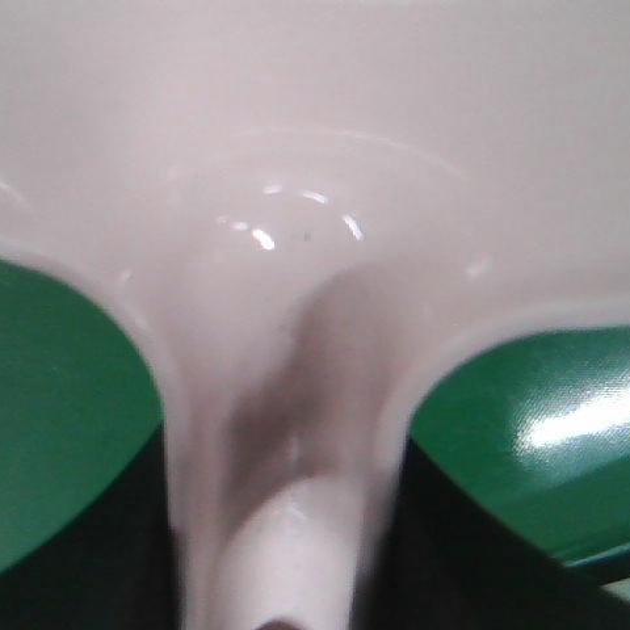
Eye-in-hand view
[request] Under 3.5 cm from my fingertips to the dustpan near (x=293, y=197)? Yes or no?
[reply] No.
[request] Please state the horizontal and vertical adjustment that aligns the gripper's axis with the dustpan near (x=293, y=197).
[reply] 0.4 cm right and 4.4 cm up.
